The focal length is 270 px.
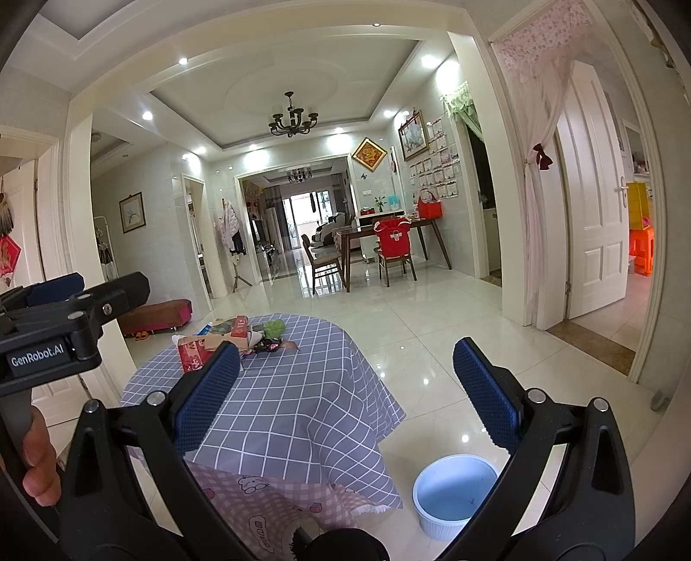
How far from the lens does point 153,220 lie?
2.721 meters

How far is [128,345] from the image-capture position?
93.57 inches

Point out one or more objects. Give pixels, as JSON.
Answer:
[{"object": "pink patterned cloth", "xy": [259, 496]}]

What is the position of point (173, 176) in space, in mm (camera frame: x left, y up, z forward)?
(2237, 1162, 2765)

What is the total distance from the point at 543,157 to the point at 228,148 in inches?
169.86

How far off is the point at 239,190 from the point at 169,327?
264.4 centimetres

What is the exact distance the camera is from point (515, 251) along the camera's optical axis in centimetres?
150.6

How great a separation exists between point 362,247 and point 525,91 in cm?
370.8

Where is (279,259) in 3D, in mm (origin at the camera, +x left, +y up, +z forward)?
(1262, 134, 4912)

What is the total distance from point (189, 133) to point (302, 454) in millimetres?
3775

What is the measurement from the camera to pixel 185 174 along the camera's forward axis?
3.099 meters

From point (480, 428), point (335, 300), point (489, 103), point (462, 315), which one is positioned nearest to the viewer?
point (480, 428)

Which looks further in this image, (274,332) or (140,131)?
(140,131)

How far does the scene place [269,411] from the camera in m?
0.328

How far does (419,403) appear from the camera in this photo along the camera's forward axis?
1122 millimetres

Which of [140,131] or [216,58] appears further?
[140,131]

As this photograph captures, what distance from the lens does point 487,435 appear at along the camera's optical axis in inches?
31.46

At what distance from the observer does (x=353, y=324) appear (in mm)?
2233
